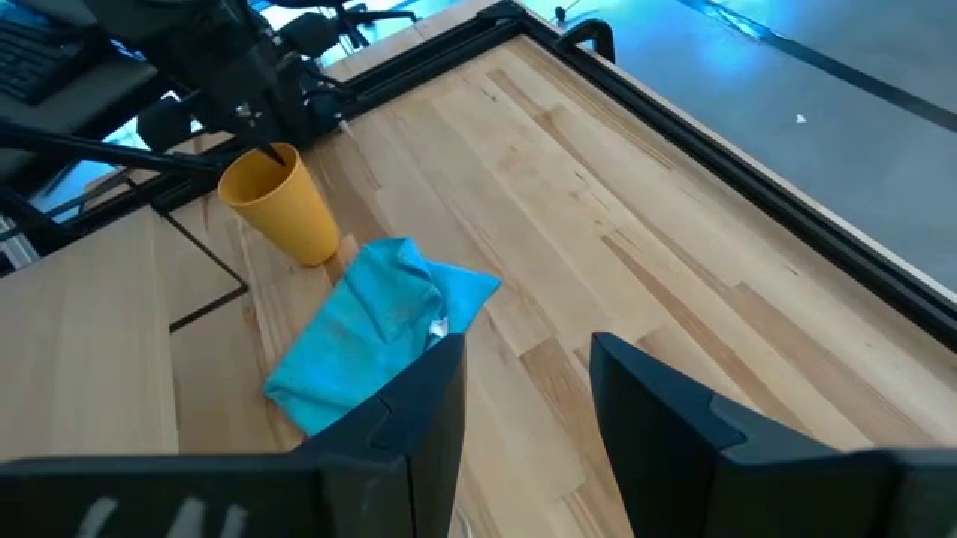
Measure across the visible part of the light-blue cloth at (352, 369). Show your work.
True span ≈ 19.7 cm
Edges: (305, 431), (433, 263)
Span in pixels = √((433 - 305)² + (431 - 263)²) = 211 px
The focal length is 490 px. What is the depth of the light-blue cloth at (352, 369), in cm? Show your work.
Distance from the camera = focal length · true span / span in pixels = 490 · 19.7 / 211 = 45.7 cm
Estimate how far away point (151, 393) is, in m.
0.32
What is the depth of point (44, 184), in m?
0.81
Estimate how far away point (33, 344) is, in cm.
37.3
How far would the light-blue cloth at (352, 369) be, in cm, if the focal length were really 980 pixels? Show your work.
Distance from the camera = focal length · true span / span in pixels = 980 · 19.7 / 211 = 91.5 cm
